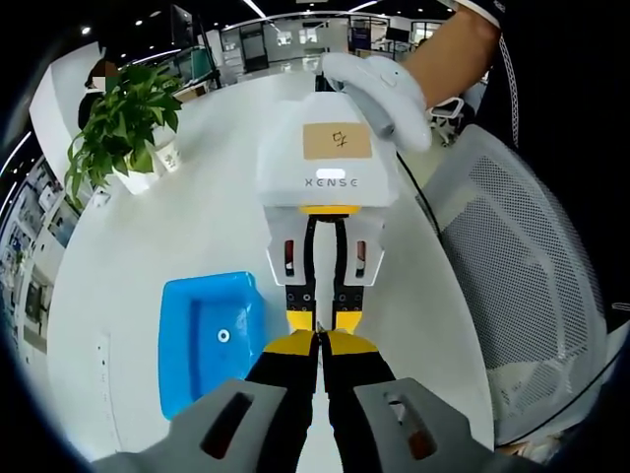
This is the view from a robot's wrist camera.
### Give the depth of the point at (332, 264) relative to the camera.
0.261 meters

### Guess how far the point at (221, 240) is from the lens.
0.294 meters

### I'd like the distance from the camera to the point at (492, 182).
0.207 meters

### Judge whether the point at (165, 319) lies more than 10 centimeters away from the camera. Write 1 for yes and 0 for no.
1

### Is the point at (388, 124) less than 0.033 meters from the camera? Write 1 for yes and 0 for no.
0

